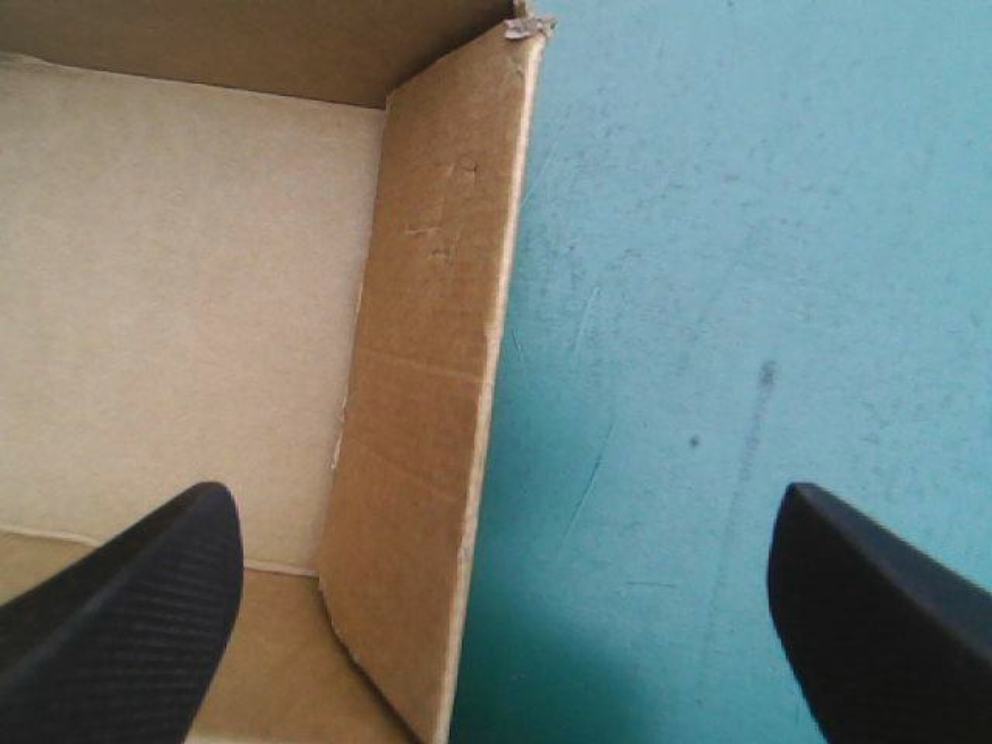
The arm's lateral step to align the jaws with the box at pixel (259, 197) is 0.091 m left.
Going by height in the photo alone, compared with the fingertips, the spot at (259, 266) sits higher.
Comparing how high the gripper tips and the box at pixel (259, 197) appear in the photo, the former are lower.
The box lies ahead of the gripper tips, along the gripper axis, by 0.189 m.
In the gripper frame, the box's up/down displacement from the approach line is 0.019 m up.
